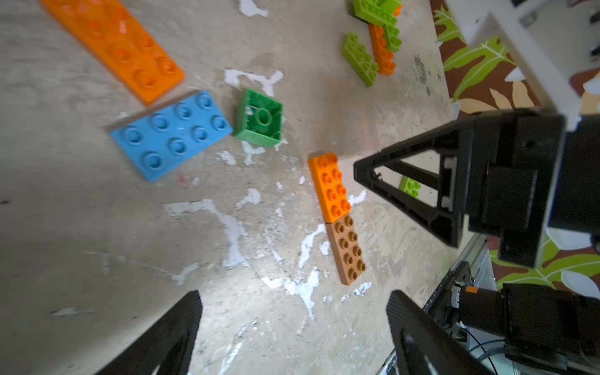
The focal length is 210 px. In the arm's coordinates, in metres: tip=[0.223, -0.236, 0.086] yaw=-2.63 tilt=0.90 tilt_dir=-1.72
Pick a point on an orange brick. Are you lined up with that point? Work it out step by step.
Orange brick: at (98, 21)
Spot straight below the gripper: (233, 275)
Error right in the image ≈ -0.089 m
Error up in the image ≈ 0.135 m
Image right, in the arm's axes = (cos(yaw), sin(yaw)) = (cos(-2.63), sin(-2.63)) = (-0.872, -0.490)
Image up, in the arm's axes = (-sin(yaw), cos(yaw)) = (0.490, -0.872)
Move = error right · image right + error up · image up = -0.089 · (-0.872, -0.490) + 0.135 · (0.490, -0.872) = (0.144, -0.074) m
Goal = tip + move = (0.223, -0.236) + (0.144, -0.074) = (0.367, -0.310) m
Length of the move = √(0.144² + (-0.074)²) = 0.162 m
Lined up (within 0.02 m)? 0.162 ≥ 0.02, so no
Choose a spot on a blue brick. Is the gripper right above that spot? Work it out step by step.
Blue brick: at (161, 139)
Spot straight below the gripper: (233, 275)
Error right in the image ≈ -0.054 m
Error up in the image ≈ 0.081 m
Image right, in the arm's axes = (cos(yaw), sin(yaw)) = (cos(-2.63), sin(-2.63)) = (-0.872, -0.490)
Image up, in the arm's axes = (-sin(yaw), cos(yaw)) = (0.490, -0.872)
Move = error right · image right + error up · image up = -0.054 · (-0.872, -0.490) + 0.081 · (0.490, -0.872) = (0.087, -0.044) m
Goal = tip + move = (0.223, -0.236) + (0.087, -0.044) = (0.310, -0.280) m
Length of the move = √(0.087² + (-0.044)²) = 0.097 m
Lined up (within 0.02 m)? 0.097 ≥ 0.02, so no
